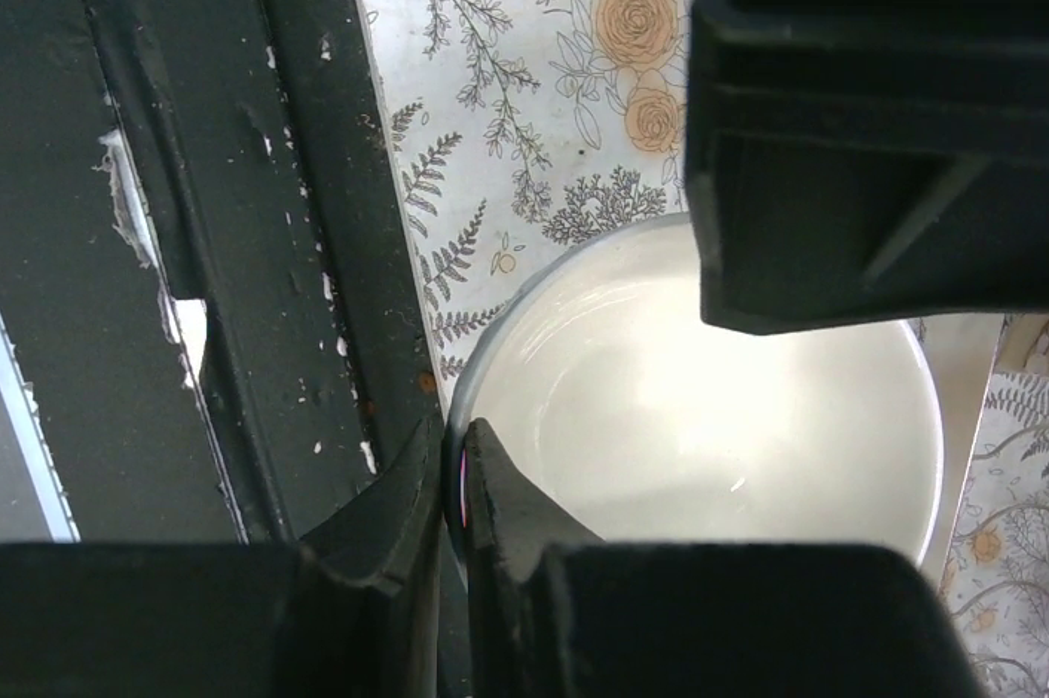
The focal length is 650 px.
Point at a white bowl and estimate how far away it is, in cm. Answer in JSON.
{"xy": [699, 431], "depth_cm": 17.8}
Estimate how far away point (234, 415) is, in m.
0.257
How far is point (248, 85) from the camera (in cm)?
24.3
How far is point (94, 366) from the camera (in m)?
0.243
